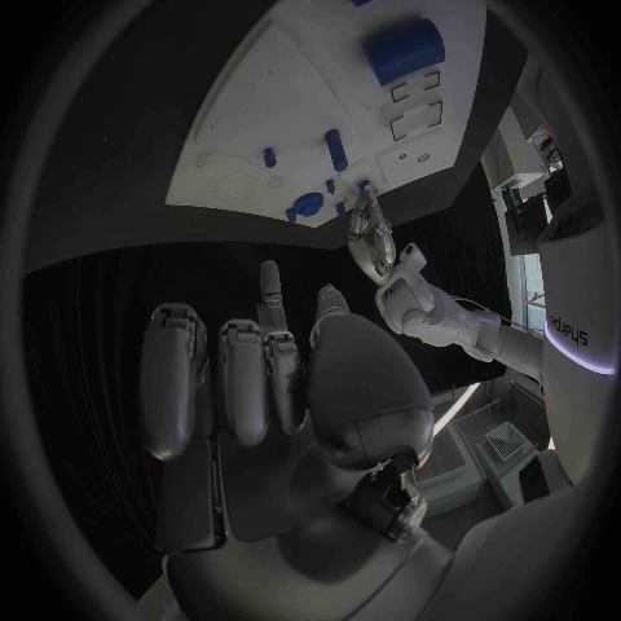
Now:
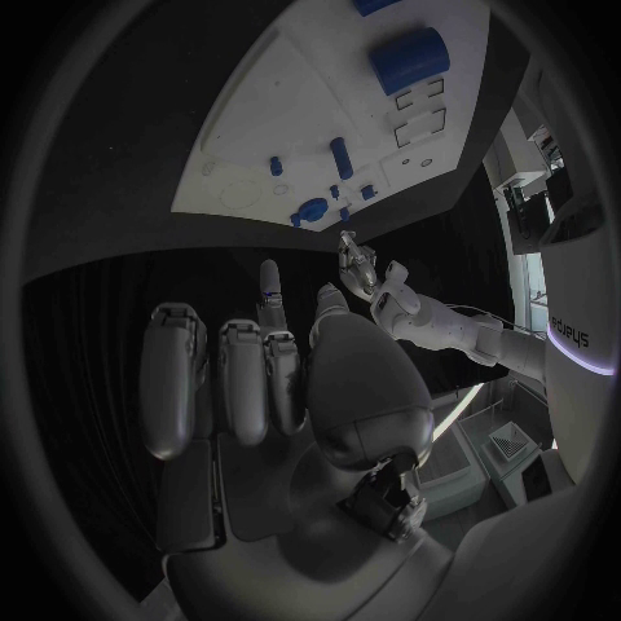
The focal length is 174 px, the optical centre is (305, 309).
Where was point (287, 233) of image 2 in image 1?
[283, 228]
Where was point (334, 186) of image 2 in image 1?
[330, 181]
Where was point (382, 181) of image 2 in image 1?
[378, 176]
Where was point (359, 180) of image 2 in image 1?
[354, 174]
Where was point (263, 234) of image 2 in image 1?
[258, 229]
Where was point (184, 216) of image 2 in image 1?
[178, 209]
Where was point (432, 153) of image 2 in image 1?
[429, 148]
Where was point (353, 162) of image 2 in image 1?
[349, 155]
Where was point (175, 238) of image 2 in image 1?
[169, 232]
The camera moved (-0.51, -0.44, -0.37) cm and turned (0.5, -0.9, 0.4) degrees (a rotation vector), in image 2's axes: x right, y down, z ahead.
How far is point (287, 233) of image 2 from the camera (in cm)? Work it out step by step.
Match in image 1: (283, 228)
Lens distortion: too large to triangulate
Depth by eye ≈ 44.5 cm
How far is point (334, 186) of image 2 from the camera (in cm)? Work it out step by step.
Match in image 1: (330, 181)
Lens distortion: too large to triangulate
Depth by eye ≈ 27.4 cm
